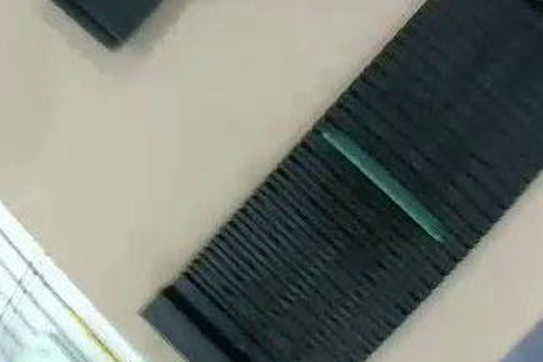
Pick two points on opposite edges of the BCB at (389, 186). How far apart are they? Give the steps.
Real size ≈ 14.3 cm
Opposite edges: (326, 127), (446, 238)
Apparent size = sqrt((446 - 326)^2 + (238 - 127)^2) = 163 px
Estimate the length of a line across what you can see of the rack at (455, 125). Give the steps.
Real size ≈ 17.5 cm
Opposite edges: (317, 123), (463, 256)
Apparent size = sqrt((463 - 317)^2 + (256 - 123)^2) = 197 px
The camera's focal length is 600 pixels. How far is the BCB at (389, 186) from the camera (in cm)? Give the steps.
Distance = focal length * real size / apparent size = 600 * 14.3 / 163 = 52.6 cm
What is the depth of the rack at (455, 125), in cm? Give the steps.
Distance = focal length * real size / apparent size = 600 * 17.5 / 197 = 53.3 cm
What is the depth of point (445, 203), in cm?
50.2
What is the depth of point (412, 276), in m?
0.508
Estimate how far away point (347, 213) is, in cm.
51.7
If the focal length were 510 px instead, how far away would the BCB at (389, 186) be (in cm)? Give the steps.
Distance = focal length * real size / apparent size = 510 * 14.3 / 163 = 44.7 cm
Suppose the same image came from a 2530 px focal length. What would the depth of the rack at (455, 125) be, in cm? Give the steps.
Distance = focal length * real size / apparent size = 2530 * 17.5 / 197 = 224.7 cm
